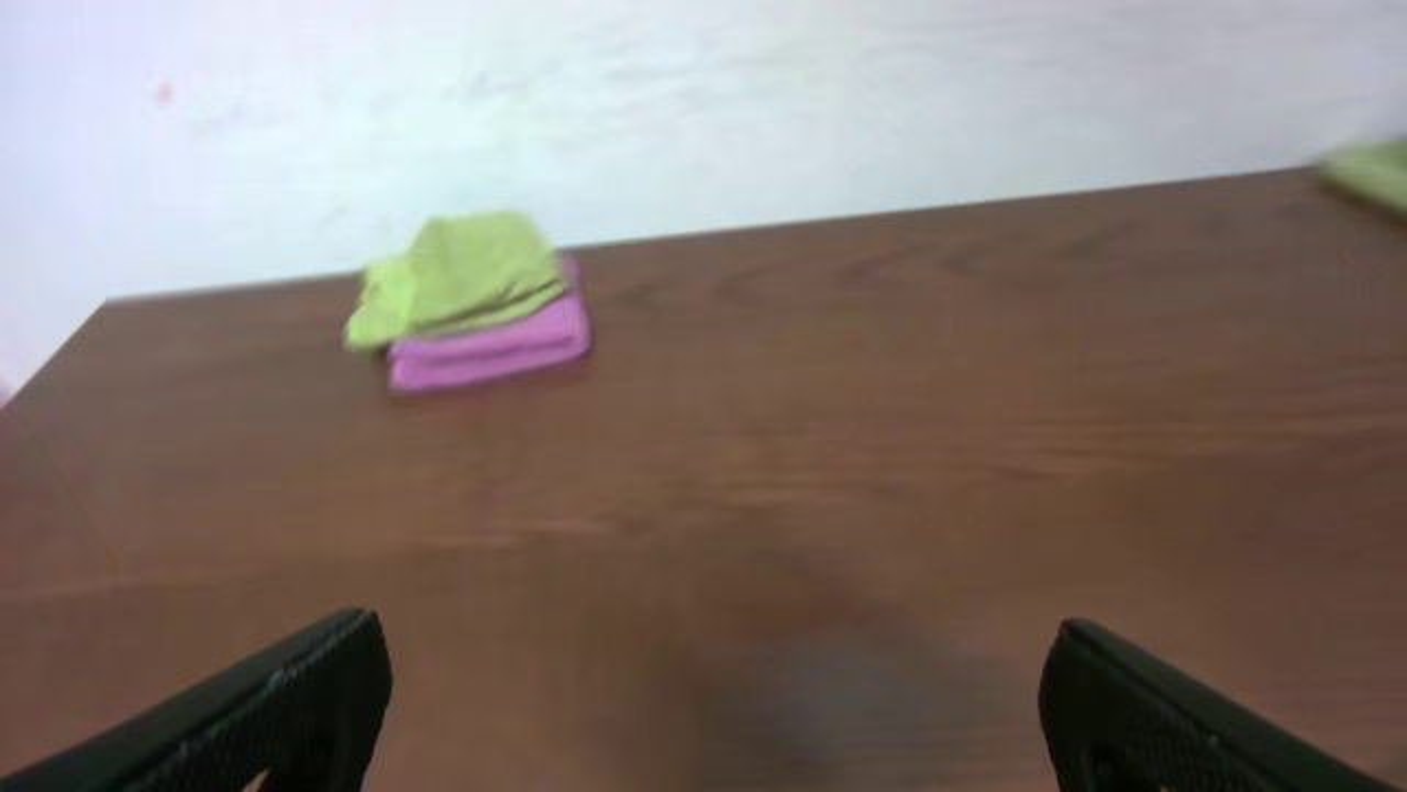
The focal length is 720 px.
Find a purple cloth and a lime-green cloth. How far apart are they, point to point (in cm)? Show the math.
Purple cloth: at (544, 339), depth ≈ 56.3 cm
Lime-green cloth: at (475, 276), depth ≈ 57.4 cm
Offset in the image plane ≈ 7.8 cm
Depth offset = 57.4 − 56.3 = 1.1 cm
Total distance = √(offset in the image plane² + depth offset²) = √(7.8² + 1.1²) = 7.9 cm
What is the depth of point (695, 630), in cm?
39.4
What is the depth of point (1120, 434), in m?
0.47
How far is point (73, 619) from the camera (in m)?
0.43
